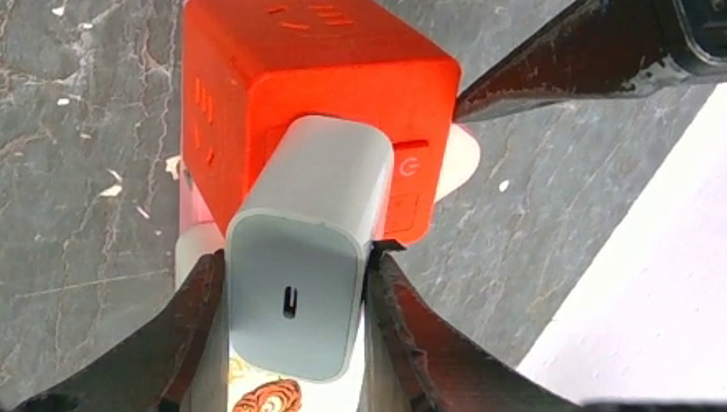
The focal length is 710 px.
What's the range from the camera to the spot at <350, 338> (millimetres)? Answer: It's 138 mm away.
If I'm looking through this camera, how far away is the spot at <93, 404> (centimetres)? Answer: It's roughly 7.2 cm from the lens.
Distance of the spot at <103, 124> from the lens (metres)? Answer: I'd estimate 0.243 m.
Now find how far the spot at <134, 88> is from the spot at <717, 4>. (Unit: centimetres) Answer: Best guess: 18.4 cm.
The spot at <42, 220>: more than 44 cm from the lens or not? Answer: No
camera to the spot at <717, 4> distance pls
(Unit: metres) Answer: 0.125 m or so.
